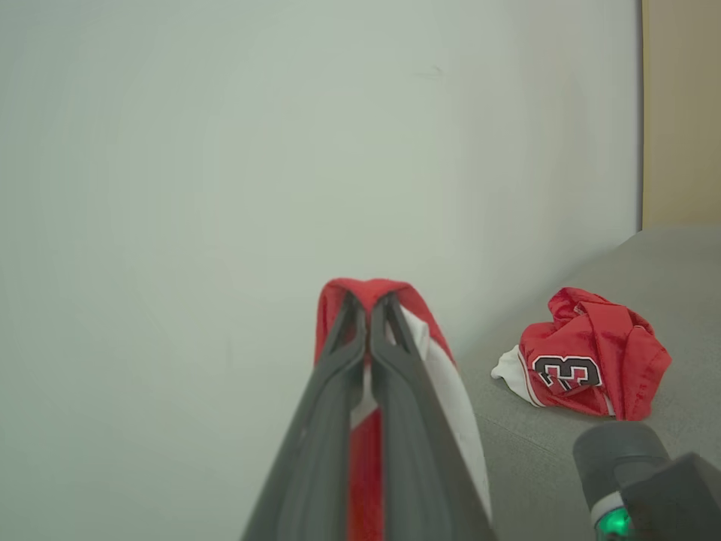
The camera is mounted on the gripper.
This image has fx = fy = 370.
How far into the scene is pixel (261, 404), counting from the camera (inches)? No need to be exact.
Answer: 22
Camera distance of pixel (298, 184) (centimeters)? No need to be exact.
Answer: 57
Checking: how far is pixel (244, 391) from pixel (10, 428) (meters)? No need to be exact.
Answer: 0.28
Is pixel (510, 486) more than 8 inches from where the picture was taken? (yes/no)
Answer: Yes.
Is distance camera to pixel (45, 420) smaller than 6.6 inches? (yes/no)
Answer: No.
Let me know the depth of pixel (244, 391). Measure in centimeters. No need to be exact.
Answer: 55
